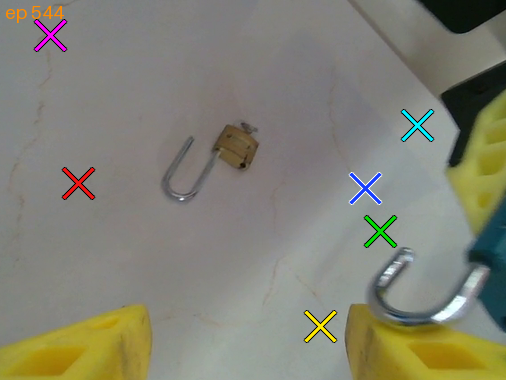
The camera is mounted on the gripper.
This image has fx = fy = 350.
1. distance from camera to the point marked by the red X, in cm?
It's about 19.6 cm away.
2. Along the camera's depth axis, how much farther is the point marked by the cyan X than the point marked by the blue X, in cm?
Looks like 13.0 cm.
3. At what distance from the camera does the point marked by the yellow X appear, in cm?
It's roughly 23.5 cm from the lens.
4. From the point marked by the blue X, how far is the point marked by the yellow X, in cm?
About 15.3 cm, straight-line.
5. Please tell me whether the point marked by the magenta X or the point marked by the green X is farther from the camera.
The point marked by the green X, it's more distant.
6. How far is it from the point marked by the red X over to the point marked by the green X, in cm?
Around 24.9 cm.
